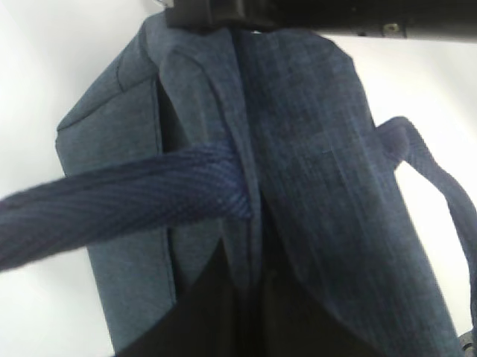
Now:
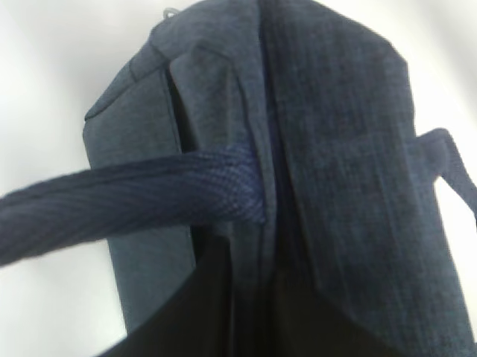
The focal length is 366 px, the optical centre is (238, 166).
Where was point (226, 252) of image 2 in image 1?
on the gripper
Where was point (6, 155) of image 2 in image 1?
out of view
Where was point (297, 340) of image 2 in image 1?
on the gripper
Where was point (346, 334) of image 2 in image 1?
on the gripper
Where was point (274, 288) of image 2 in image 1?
on the gripper
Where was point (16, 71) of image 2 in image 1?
out of view
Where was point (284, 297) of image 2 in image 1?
on the gripper
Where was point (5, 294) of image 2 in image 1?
out of view
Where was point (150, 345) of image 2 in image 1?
on the gripper
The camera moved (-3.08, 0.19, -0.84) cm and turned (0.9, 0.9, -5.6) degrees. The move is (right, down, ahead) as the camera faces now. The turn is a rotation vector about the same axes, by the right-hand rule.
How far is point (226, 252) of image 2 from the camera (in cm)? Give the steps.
Match in image 1: it moves with the camera, so can't triangulate
Depth ≈ 10.2 cm
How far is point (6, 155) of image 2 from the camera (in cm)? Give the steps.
Match in image 1: out of view, so can't triangulate
Depth ≈ 22.5 cm
